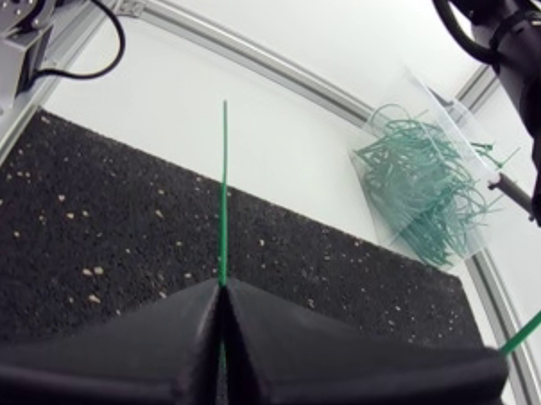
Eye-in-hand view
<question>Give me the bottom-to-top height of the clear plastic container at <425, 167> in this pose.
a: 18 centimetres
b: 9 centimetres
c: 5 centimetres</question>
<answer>a</answer>
